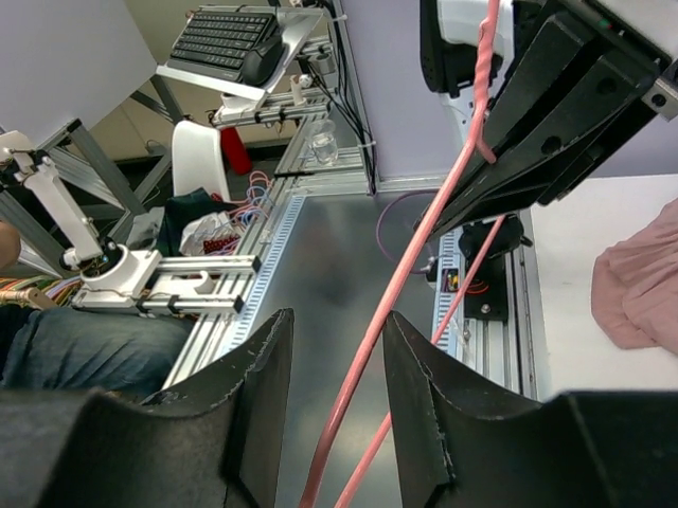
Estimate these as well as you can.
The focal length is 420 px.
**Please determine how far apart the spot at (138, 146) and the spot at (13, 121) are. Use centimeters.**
Somewhere around 132 cm.

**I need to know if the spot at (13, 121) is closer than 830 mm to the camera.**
No.

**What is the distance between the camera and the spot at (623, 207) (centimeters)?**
It's 77 cm away.

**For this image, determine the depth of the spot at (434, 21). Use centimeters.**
The depth is 49 cm.

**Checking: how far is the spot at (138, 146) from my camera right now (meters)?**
Estimated at 2.97 m.

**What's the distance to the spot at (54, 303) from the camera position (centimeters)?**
104 cm, roughly.

